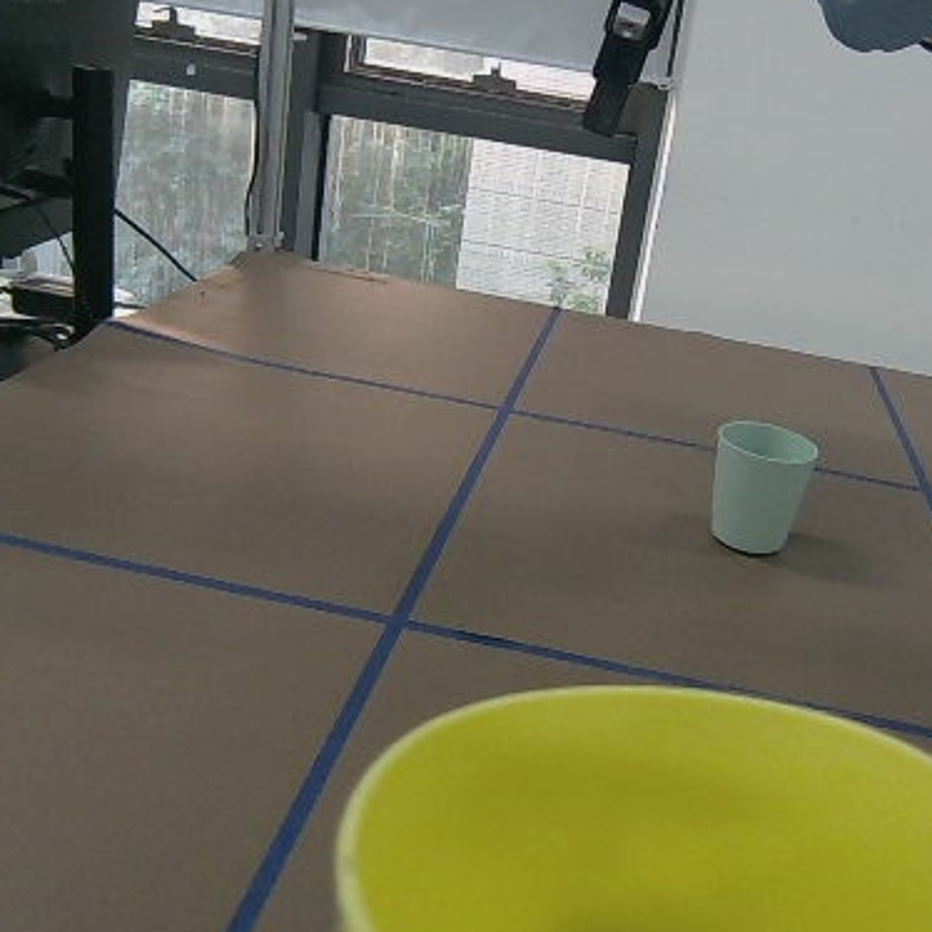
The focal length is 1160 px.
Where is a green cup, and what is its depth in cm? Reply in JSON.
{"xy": [763, 459], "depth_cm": 85.4}
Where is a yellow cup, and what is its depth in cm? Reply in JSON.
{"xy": [581, 826], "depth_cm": 14.3}
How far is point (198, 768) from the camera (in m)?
0.56
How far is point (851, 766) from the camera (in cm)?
14.6
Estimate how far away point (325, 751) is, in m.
0.59
